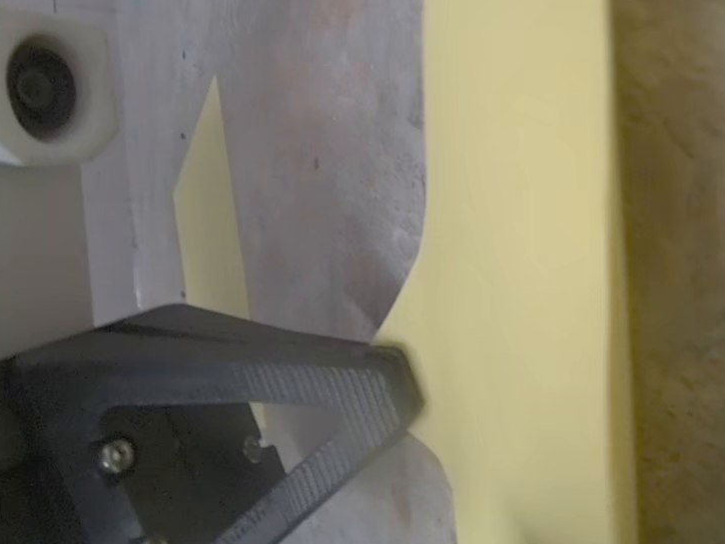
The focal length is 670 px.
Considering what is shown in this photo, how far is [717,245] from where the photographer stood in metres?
0.076

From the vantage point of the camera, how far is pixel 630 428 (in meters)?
0.091

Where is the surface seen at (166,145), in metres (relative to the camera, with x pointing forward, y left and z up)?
(0.466, 0.114, 0.073)

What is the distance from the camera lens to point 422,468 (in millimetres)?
159

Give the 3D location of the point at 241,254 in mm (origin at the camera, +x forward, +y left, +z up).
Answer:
(308, 47, 6)

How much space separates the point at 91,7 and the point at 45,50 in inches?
24.11

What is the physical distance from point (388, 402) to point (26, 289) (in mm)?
94

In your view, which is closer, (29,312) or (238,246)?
(29,312)

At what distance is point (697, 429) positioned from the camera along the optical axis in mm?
81

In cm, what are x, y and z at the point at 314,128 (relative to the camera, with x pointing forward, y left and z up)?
(21.3, 1.2, 4.0)

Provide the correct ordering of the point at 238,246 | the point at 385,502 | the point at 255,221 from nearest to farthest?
the point at 385,502 → the point at 255,221 → the point at 238,246

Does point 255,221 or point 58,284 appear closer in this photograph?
point 58,284

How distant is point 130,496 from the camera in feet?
0.538

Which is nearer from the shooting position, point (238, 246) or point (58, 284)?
point (58, 284)

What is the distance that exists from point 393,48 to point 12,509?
0.406 feet

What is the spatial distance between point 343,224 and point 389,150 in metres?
0.035

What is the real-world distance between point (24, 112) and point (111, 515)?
0.280 ft

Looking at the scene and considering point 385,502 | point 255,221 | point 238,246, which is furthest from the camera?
point 238,246

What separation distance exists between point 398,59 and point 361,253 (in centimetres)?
5.0

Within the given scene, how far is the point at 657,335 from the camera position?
87 millimetres

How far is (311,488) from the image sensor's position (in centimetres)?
15.5

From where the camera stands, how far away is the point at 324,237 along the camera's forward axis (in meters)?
0.211

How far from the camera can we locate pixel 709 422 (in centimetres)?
7.9
